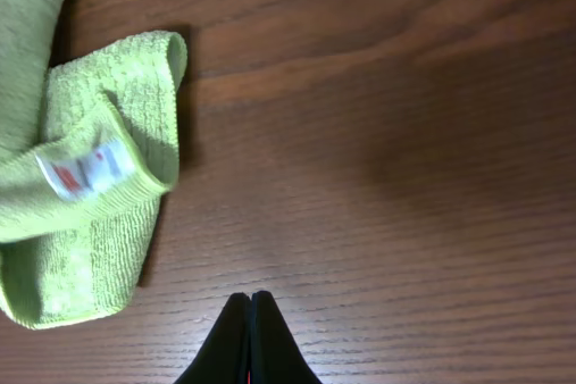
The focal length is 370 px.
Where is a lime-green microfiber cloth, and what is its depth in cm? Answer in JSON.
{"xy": [21, 117], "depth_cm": 18.7}
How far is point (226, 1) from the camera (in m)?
0.191
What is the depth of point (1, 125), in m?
0.182
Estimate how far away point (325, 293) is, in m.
0.171
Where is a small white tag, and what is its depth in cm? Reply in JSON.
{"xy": [82, 176], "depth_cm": 17.2}
